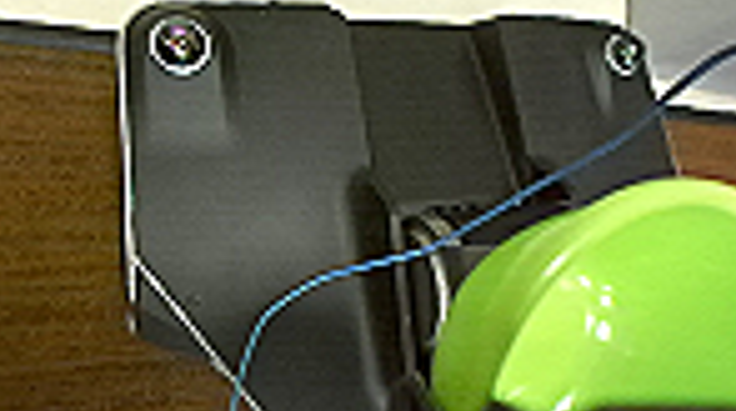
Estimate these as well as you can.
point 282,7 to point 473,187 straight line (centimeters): 28
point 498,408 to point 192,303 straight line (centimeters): 32
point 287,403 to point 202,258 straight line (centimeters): 14
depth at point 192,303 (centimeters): 38
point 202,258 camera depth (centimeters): 39
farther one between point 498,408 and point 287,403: point 287,403
